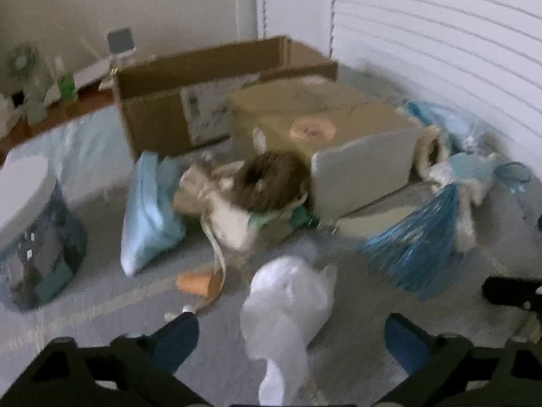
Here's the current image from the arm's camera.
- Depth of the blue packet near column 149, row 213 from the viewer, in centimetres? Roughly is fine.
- About 18 centimetres.
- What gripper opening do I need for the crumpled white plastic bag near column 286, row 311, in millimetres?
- roughly 37 millimetres
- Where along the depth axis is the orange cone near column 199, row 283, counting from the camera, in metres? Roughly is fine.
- Around 0.18 metres.
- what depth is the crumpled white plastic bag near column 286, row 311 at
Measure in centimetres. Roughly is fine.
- The camera is 15 centimetres from the crumpled white plastic bag near column 286, row 311.
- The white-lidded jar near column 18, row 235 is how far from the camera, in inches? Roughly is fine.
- Looks like 6 inches.
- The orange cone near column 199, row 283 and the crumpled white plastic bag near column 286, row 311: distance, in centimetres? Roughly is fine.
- It comes to 6 centimetres.
